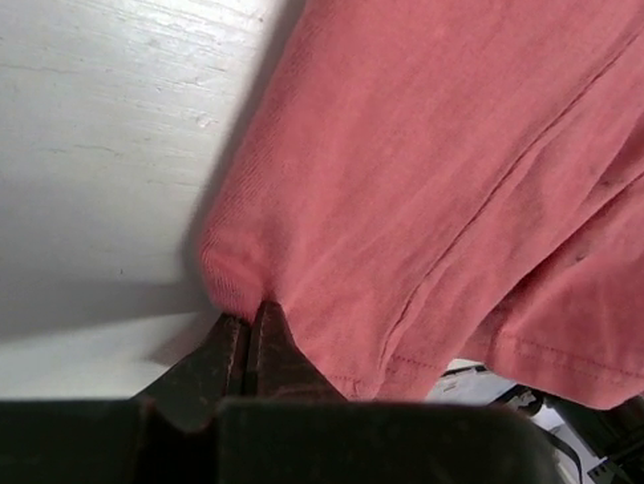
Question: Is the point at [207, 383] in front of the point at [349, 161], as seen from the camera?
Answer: yes

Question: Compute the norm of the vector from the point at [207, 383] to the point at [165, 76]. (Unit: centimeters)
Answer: 5.4 centimeters

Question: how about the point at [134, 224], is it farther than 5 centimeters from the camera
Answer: yes

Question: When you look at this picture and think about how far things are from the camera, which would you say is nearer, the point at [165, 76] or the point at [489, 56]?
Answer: the point at [165, 76]

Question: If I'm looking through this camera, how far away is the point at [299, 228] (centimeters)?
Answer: 12.7 centimeters

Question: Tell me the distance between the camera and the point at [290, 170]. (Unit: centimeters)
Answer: 11.5 centimeters

